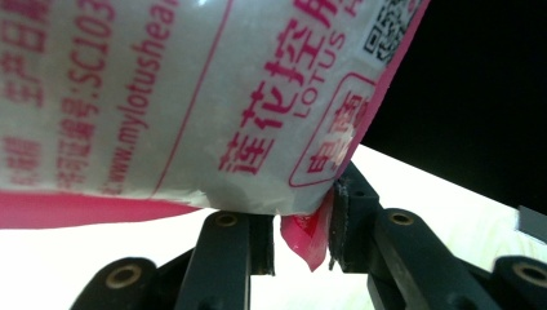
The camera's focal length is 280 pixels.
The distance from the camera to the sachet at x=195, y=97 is 47 millimeters.
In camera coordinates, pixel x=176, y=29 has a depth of 40 millimeters.
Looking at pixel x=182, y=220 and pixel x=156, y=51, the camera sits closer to pixel x=156, y=51.
